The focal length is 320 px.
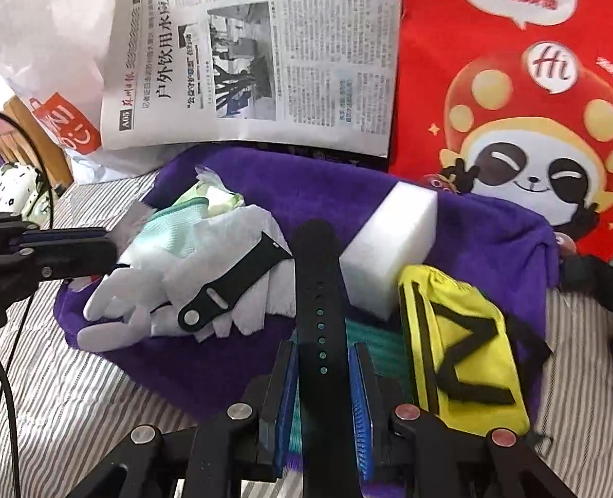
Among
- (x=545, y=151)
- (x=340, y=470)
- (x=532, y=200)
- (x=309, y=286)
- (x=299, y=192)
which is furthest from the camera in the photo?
(x=299, y=192)

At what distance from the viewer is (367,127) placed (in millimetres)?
228

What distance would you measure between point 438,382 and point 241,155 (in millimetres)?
244

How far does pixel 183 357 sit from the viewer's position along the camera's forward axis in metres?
0.201

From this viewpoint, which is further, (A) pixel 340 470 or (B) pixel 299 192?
(B) pixel 299 192

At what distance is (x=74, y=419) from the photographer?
0.181m

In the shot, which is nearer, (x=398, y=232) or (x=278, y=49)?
(x=398, y=232)

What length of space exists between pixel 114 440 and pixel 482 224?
324 millimetres

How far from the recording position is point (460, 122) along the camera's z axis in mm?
188

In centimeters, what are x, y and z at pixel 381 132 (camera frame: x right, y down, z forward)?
(5.6, -9.0, 22.7)

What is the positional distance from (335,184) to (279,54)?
0.383ft

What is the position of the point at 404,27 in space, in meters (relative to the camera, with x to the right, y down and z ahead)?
(0.060, -0.144, 0.160)

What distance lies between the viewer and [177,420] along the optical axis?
0.180 m

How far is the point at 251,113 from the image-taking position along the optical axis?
25.4 cm

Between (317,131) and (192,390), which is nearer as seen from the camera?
(192,390)

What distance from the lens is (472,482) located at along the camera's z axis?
57 millimetres

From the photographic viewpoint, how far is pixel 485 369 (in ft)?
0.421

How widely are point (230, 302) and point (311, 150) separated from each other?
0.476 feet

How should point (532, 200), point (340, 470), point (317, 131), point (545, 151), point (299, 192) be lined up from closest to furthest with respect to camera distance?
point (340, 470) → point (545, 151) → point (532, 200) → point (317, 131) → point (299, 192)

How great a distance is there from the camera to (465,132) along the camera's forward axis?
19.1 cm

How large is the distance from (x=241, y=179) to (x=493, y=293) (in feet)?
0.762

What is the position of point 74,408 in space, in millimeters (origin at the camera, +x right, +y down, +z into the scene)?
(-198, 127, 186)

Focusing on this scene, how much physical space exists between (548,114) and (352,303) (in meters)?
0.186
